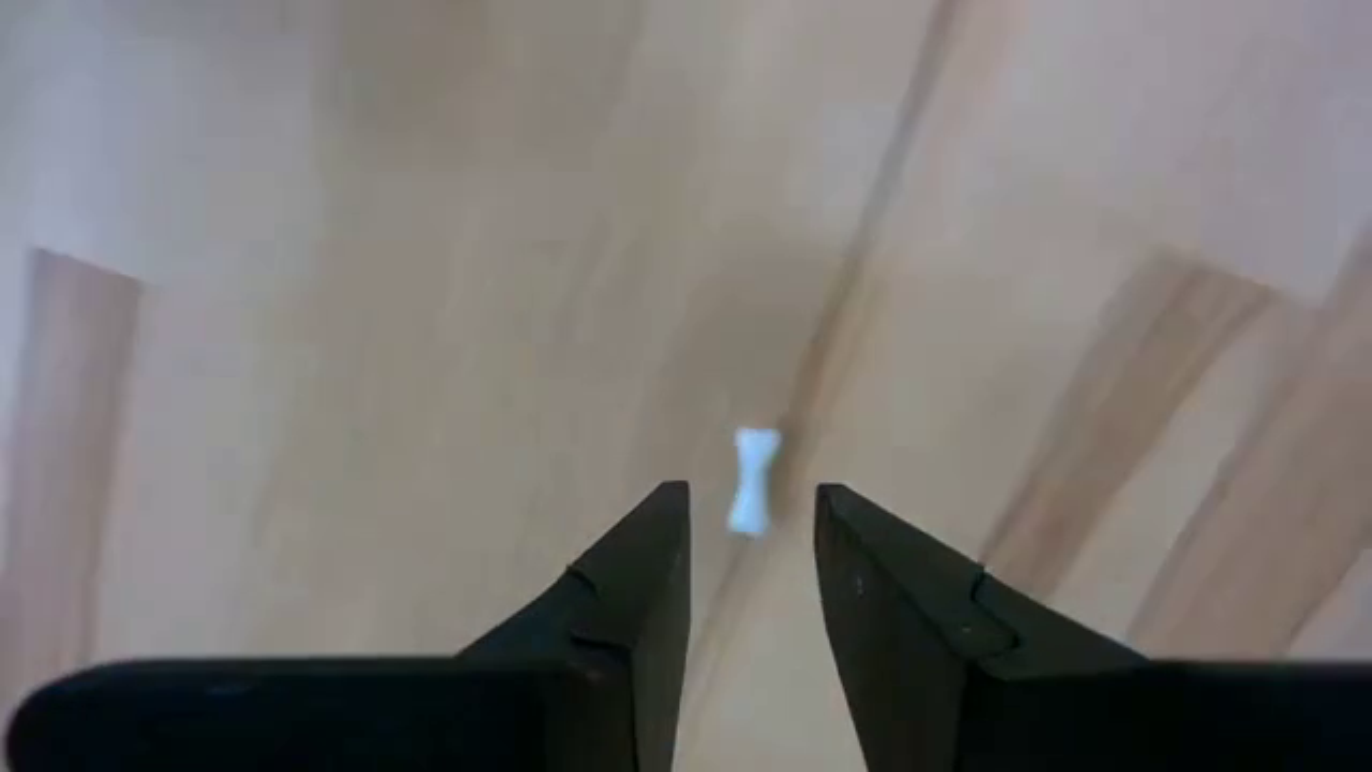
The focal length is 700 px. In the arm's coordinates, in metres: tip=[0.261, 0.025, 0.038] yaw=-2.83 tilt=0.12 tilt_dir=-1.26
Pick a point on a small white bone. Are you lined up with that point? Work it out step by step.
Small white bone: at (755, 440)
Spot straight below the gripper: (737, 428)
Error right in the picture ≈ 0.004 m
Error up in the picture ≈ -0.002 m
Picture right, in the arm's axes = (cos(yaw), sin(yaw)) = (cos(-2.83), sin(-2.83)) = (-0.952, -0.307)
Picture up, in the arm's axes = (-sin(yaw), cos(yaw)) = (0.307, -0.952)
Move = error right * picture right + error up * picture up = 0.004 * (-0.952, -0.307) + (-0.002) * (0.307, -0.952) = (-0.004, 0.001) m
Target = tip + move = (0.261, 0.025) + (-0.004, 0.001) = (0.257, 0.026) m
Length of the move = sqrt((-0.004)^2 + 0.001^2) = 0.004 m
Lined up (within 0.02 m)? 0.004 < 0.02, so yes
